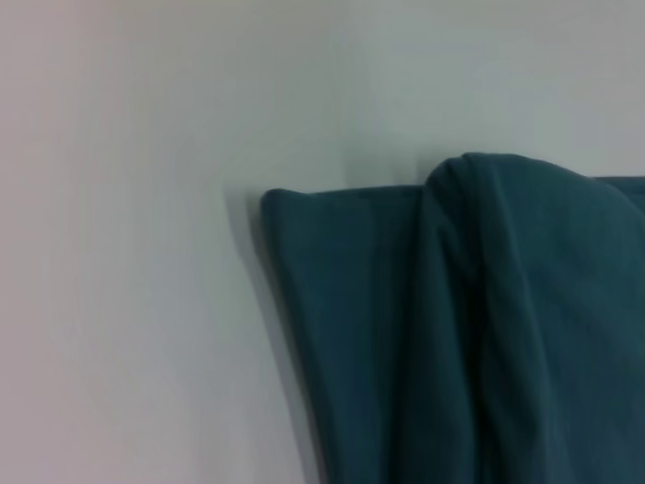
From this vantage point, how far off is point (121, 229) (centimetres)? 19.8 centimetres.
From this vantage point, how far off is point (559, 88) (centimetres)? 35.2 centimetres.
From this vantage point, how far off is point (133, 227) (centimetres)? 20.0 centimetres.
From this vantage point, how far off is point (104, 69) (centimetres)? 21.0 centimetres.
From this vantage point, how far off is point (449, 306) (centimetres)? 24.4 centimetres.
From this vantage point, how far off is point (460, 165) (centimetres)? 25.9 centimetres.
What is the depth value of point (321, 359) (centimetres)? 22.1 centimetres.
